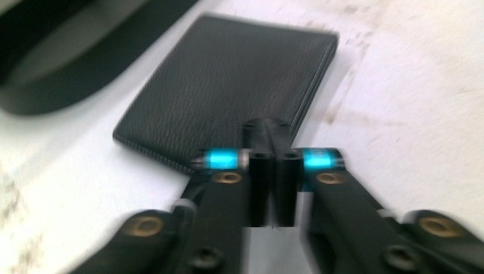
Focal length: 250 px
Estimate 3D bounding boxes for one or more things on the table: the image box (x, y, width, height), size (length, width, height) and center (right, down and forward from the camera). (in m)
black leather wallet: [113, 15, 225, 159], [0.107, 0.097, 0.017], [-0.008, -0.027, 0.147] m

